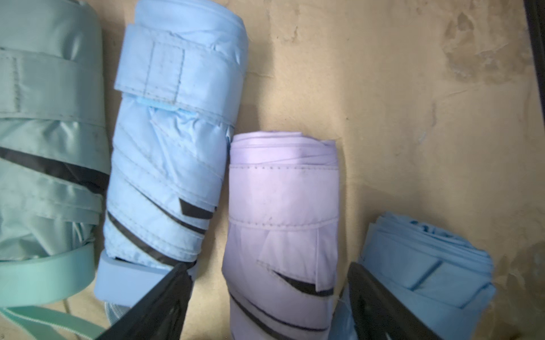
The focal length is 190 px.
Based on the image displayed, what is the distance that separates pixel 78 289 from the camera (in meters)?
0.108

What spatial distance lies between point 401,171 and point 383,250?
0.196 feet

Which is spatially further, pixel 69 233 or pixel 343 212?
pixel 343 212

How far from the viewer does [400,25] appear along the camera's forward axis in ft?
0.476

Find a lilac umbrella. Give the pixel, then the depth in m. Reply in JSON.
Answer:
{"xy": [283, 223], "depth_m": 0.094}

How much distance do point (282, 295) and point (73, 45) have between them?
0.160 metres

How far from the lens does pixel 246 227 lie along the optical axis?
3.87 inches

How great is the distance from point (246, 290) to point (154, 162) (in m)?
0.076

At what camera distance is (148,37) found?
90 mm

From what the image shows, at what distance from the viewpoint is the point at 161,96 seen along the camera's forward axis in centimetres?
9.1

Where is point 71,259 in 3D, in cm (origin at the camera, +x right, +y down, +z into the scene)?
(-10.9, 4.7, 10.5)

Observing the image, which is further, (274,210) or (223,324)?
(223,324)

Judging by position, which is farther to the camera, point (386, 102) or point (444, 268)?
point (386, 102)

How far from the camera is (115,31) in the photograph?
0.417 feet

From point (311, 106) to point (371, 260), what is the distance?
0.350ft

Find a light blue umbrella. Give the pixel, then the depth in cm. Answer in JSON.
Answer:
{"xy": [174, 141], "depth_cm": 9.4}

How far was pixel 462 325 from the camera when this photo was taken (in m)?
0.106

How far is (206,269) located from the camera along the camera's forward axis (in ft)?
0.443

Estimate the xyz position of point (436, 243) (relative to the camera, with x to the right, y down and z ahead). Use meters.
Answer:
(0.097, 0.041, 0.111)
